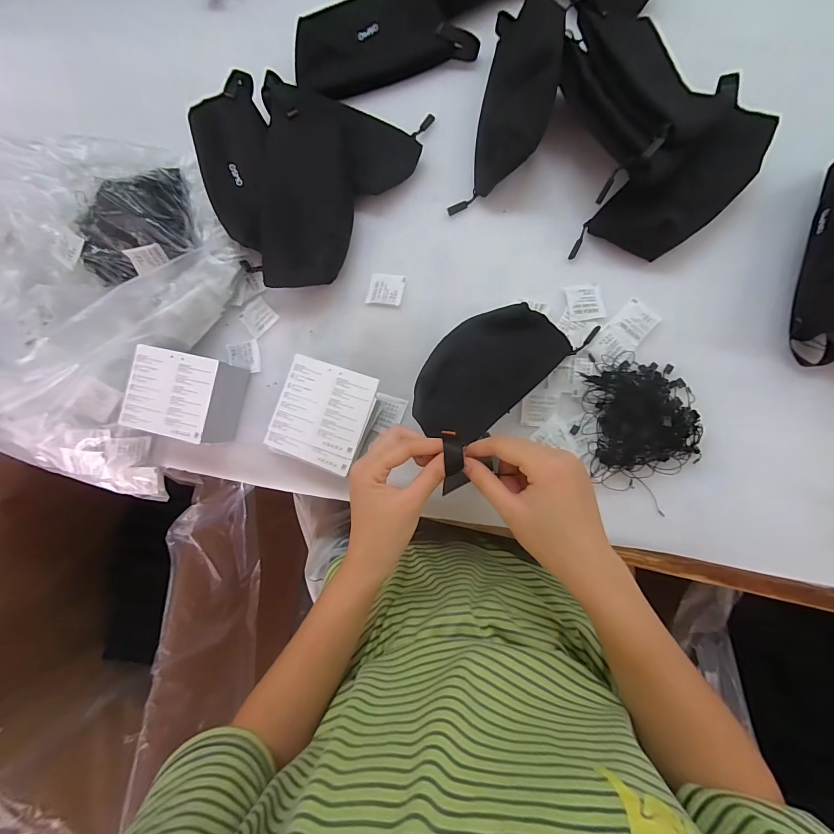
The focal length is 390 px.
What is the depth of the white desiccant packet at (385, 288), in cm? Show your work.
Edges: (368, 290), (404, 290)
True size: about 4.3 cm
Apparent size = 404 - 368 = 36 px
Distance = focal length * true size / apparent size = 390 * 4.3 / 36 = 46.6 cm
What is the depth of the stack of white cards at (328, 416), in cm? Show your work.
Edges: (341, 367), (306, 462)
True size: about 11.3 cm
Apparent size = sqrt((341 - 306)^2 + (462 - 367)^2) = 101 px
Distance = focal length * true size / apparent size = 390 * 11.3 / 101 = 43.6 cm
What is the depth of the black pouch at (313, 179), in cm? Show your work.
Edges: (273, 73), (271, 288)
True size: about 24.0 cm
Apparent size = sqrt((273 - 271)^2 + (288 - 73)^2) = 215 px
Distance = focal length * true size / apparent size = 390 * 24.0 / 215 = 43.5 cm
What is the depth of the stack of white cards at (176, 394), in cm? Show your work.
Edges: (127, 383), (241, 411)
True size: about 13.3 cm
Apparent size = sqrt((241 - 127)^2 + (411 - 383)^2) = 117 px
Distance = focal length * true size / apparent size = 390 * 13.3 / 117 = 44.3 cm
